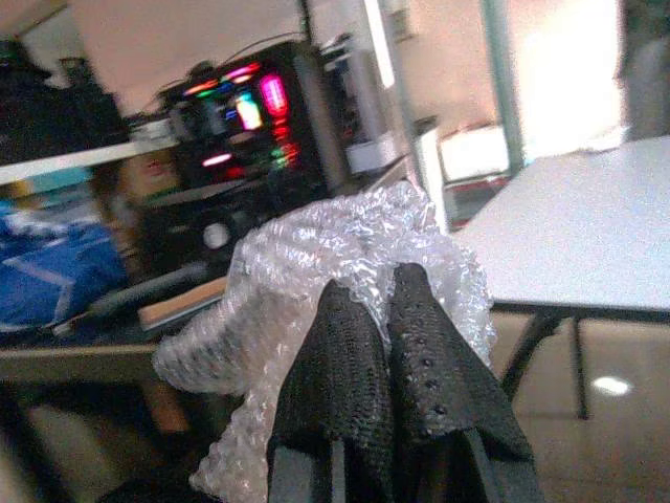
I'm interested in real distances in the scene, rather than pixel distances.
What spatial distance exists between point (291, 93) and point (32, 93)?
1.910 ft

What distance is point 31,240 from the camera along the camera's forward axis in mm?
787

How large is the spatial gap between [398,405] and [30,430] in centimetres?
113.3

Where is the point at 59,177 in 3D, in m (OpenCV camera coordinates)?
(-0.595, -0.149, 0.895)

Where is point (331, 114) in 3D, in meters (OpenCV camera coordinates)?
(-0.020, -0.318, 1.016)

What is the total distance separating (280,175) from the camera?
3.316 ft

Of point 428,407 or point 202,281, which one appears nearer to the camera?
point 428,407

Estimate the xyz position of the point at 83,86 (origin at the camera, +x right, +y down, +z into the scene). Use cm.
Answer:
(-63.7, -40.0, 104.8)

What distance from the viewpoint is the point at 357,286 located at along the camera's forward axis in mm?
86

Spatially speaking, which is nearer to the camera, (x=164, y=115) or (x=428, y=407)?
(x=428, y=407)

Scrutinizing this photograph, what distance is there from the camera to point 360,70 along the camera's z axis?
1.277 m

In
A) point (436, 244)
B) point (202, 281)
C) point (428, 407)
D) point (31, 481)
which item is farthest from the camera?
point (31, 481)

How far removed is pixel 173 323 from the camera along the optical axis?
0.594 m

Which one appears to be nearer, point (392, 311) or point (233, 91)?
point (392, 311)

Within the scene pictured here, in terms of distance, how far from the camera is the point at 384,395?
0.061 metres

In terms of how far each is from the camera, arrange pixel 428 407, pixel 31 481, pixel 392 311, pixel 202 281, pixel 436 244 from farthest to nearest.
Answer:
pixel 31 481 → pixel 202 281 → pixel 436 244 → pixel 392 311 → pixel 428 407

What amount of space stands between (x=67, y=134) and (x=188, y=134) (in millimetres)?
273

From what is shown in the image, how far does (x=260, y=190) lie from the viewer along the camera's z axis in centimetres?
101.3

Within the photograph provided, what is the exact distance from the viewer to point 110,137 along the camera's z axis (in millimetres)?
1083

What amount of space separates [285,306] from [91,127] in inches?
45.12

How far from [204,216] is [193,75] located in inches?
15.22

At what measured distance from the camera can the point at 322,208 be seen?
0.132 metres

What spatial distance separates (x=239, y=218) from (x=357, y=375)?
30.53 inches
